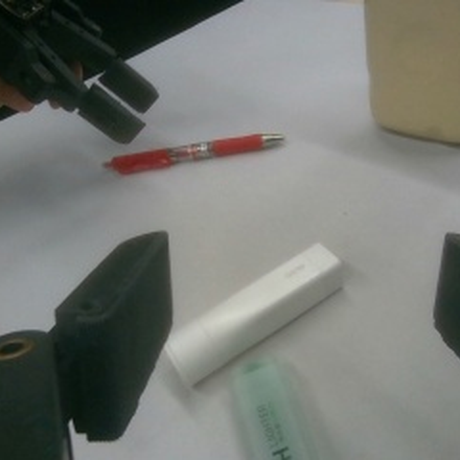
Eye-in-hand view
In this photo, of the green marker and the cup, the one closer to the camera is the green marker.
Of the pair the white stick and the pen, the one farther out is the pen.
Tip to tip, the white stick measures about nine centimetres.
